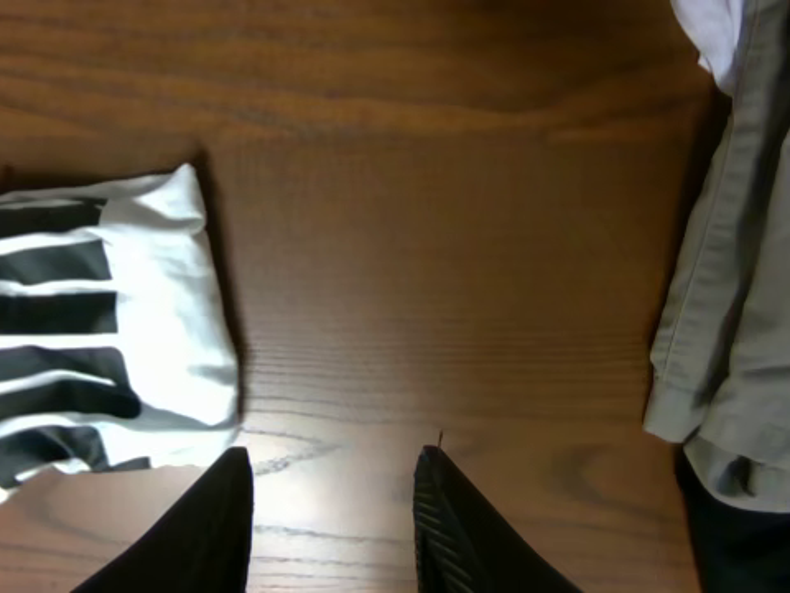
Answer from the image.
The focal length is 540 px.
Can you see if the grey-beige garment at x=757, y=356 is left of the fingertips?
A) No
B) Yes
A)
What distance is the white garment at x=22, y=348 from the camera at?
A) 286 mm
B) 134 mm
A)
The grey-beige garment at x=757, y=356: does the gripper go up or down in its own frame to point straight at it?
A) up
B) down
B)
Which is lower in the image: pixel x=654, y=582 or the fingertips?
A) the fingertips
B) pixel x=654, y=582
B)
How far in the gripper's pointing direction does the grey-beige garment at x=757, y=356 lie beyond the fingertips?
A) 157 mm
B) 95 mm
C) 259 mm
A)
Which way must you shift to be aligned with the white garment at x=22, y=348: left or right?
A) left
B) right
A)
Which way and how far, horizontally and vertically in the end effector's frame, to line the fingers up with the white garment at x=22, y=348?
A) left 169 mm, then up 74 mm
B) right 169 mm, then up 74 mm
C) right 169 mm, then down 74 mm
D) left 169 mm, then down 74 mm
D)
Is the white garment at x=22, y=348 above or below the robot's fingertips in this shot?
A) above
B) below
A)
